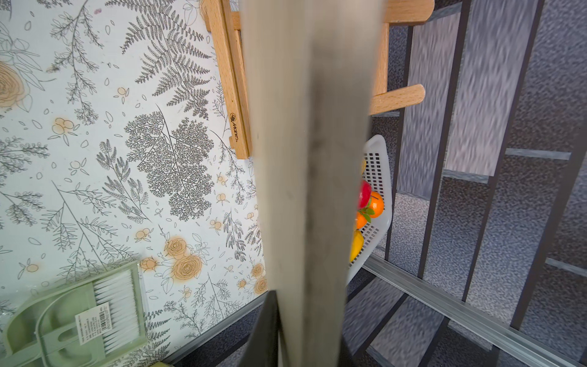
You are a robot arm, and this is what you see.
distance from point (533,96) to point (101,318)? Report lengths in millimetres. Roughly is fine. Leave out the unit.

722

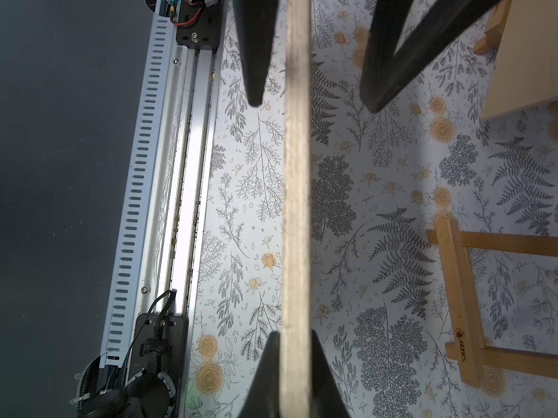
distance from point (229,215) to point (377,227)? Report lengths in millimetres. Roughly is fine. Leave out the unit.

233

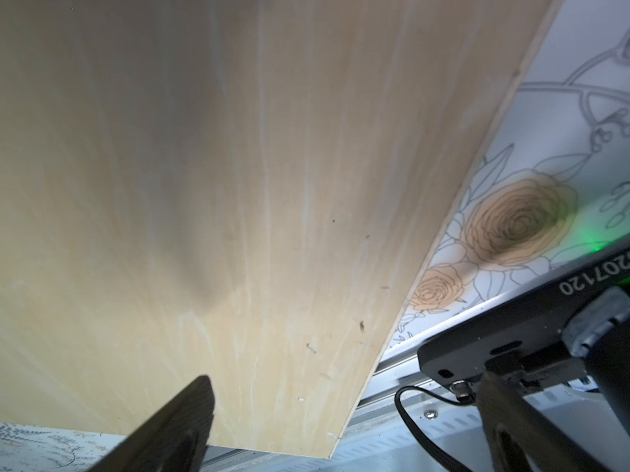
distance from point (396,311) to point (548,384)? Report lengths in millimetres. Roughly is fine. Leave out the unit.

84

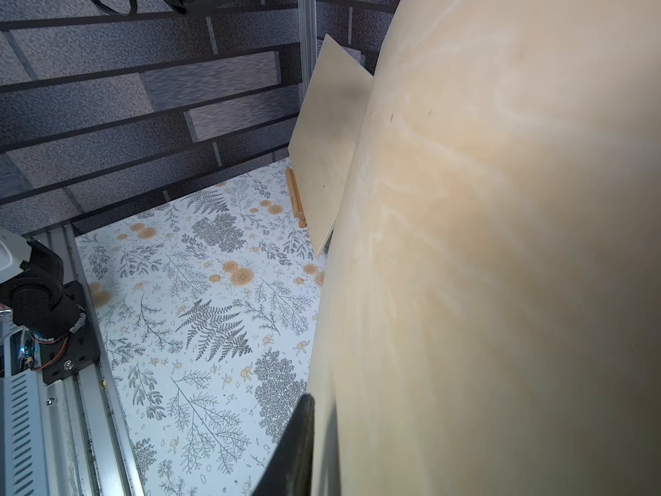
distance from point (315,295) to point (63,425)? Report lengths in millimetres. Roughly is fine. Leave out the unit.

413

